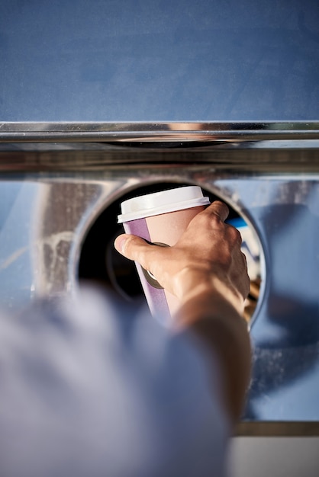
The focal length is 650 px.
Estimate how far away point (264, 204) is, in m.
0.676
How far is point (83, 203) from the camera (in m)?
0.677
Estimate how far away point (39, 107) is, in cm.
56.5
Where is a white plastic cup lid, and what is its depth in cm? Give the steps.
Position in the image: (162, 203)
Edge pixels: (117, 216), (207, 197)
Size in the image = sqrt((207 - 117)^2 + (216 - 197)^2) = 92 px
Actual size: about 8.5 cm
Distance = focal length * actual size / size in the image = 650 * 8.5 / 92 = 60.1 cm
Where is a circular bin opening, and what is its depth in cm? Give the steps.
Position in the image: (125, 269)
Edge pixels: (81, 251), (259, 254)
Size in the image = sqrt((259 - 81)^2 + (254 - 251)^2) = 178 px
Actual size: about 20.1 cm
Distance = focal length * actual size / size in the image = 650 * 20.1 / 178 = 73.4 cm
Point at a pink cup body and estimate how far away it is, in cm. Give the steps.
Position in the image: (165, 236)
Edge pixels: (156, 317), (164, 213)
Size in the image = sqrt((164 - 156)^2 + (317 - 213)^2) = 104 px
Actual size: about 9.8 cm
Distance = focal length * actual size / size in the image = 650 * 9.8 / 104 = 61.3 cm
